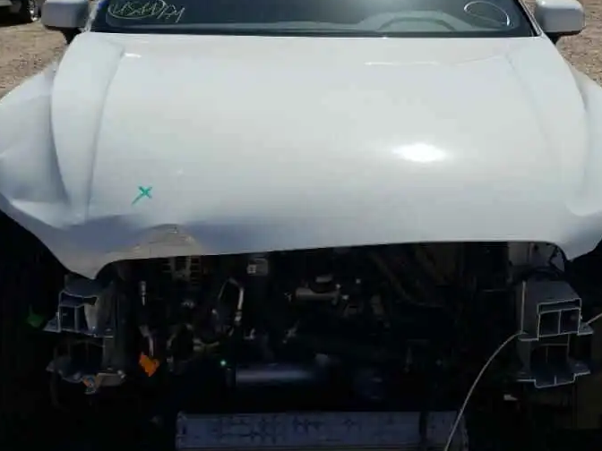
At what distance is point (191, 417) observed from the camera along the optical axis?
7.99 ft

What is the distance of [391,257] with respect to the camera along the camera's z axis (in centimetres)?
251

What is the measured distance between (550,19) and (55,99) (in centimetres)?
224

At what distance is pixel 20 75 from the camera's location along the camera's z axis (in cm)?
1131

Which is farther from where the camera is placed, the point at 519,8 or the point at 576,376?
the point at 519,8

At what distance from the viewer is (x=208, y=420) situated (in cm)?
243

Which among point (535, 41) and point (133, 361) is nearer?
point (133, 361)

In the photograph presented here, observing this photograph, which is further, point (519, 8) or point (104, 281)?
point (519, 8)

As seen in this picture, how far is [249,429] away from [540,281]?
2.66ft

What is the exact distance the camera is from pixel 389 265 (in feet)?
8.24

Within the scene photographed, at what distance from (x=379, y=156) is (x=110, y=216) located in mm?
704

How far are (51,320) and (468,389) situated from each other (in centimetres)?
108

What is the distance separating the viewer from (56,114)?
8.95ft

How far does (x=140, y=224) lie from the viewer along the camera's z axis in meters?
2.27

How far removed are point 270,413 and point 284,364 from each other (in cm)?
13

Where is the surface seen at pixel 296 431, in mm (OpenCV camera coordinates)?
(-10, 509, 2403)

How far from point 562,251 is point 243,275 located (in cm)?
80

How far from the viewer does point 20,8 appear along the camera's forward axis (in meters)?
17.7

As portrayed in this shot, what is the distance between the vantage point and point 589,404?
8.45 ft

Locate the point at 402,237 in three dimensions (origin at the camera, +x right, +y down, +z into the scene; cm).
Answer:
(24, 3, 224)

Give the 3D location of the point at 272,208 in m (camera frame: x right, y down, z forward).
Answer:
(-0.07, -0.04, 2.30)
